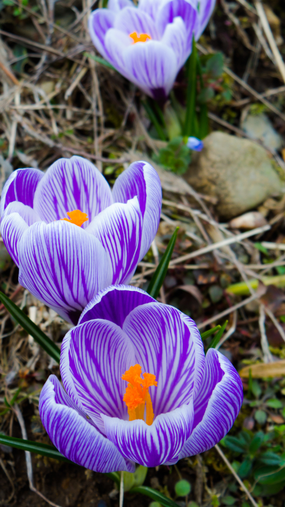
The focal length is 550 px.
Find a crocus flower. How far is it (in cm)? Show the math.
Location: (132, 399)
Edges: (42, 390), (240, 382)
Size in the image = sqrt((240 - 42)**2 + (390 - 382)**2) = 198 px
Physical size ~ 4.6 cm
Distance from the camera = focal length * physical size / size in the image = 550 * 4.6 / 198 = 12.8 cm
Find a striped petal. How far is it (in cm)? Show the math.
Location: (96, 368)
Edges: (92, 321), (102, 431)
Size in the image = sqrt((102 - 92)**2 + (431 - 321)**2) = 110 px
Physical size ~ 2.7 cm
Distance from the camera = focal length * physical size / size in the image = 550 * 2.7 / 110 = 13.5 cm
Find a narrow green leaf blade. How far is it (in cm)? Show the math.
Location: (161, 268)
Edges: (151, 295), (178, 227)
Size in the image = sqrt((178 - 151)**2 + (295 - 227)**2) = 73 px
Physical size ~ 2.1 cm
Distance from the camera = focal length * physical size / size in the image = 550 * 2.1 / 73 = 15.8 cm
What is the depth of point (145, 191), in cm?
13.9
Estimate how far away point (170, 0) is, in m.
0.200
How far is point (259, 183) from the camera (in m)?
0.231
